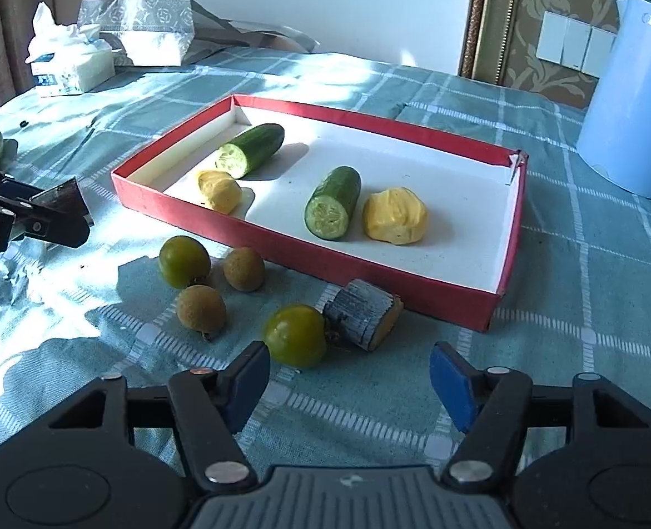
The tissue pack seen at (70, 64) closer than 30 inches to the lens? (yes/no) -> yes
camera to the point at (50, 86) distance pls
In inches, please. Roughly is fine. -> approx. 22 inches
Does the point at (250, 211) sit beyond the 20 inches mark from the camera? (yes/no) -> no
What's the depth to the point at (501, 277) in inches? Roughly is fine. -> approx. 10 inches
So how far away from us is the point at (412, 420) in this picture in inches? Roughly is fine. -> approx. 8 inches
